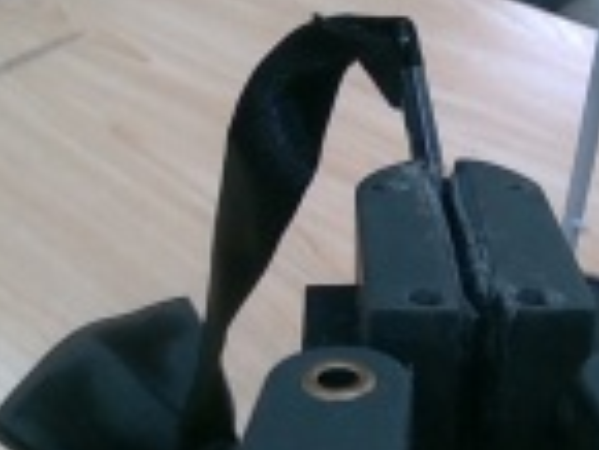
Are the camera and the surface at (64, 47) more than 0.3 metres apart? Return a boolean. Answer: True
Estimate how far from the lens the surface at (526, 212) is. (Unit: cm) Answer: Roughly 9.4 centimetres.
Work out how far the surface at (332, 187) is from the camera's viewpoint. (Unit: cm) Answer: About 40.3 centimetres from the camera.
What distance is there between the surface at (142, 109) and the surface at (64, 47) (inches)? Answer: Somewhere around 3.2 inches.
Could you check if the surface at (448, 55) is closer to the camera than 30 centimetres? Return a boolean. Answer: False
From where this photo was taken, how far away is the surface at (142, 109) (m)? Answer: 0.453 metres, roughly.
